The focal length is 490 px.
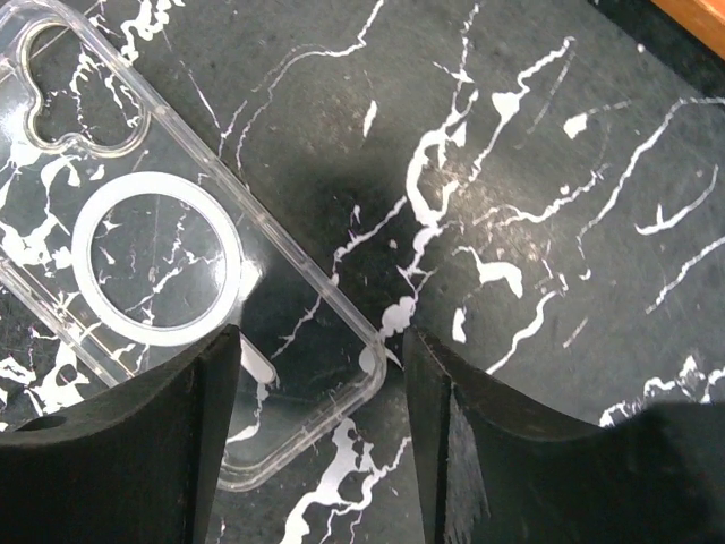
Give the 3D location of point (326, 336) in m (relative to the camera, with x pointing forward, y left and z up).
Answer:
(0.157, 0.012, -0.021)

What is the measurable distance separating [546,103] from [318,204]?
2.83 inches

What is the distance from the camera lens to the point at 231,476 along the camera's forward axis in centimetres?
16.9

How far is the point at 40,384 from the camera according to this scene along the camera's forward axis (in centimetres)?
16.5

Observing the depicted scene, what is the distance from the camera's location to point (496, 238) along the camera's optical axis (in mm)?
150

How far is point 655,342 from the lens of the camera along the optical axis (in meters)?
0.16

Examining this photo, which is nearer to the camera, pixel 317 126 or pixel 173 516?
pixel 173 516

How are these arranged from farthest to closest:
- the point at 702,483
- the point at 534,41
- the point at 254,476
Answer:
the point at 254,476, the point at 534,41, the point at 702,483

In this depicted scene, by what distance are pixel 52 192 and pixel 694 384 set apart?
212 mm

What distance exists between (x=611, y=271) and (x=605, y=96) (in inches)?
2.01

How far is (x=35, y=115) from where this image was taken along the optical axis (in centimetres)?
14.6

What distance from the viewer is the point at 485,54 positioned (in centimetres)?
14.0

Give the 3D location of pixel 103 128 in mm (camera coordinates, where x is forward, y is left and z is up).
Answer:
(146, 79, 44)

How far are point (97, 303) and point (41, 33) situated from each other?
0.272 ft

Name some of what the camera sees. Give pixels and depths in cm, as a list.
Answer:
- phone case (135, 260): 15.4 cm

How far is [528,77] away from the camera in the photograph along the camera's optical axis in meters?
0.14

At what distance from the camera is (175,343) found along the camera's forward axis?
15.9 centimetres

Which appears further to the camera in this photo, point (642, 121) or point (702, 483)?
point (642, 121)
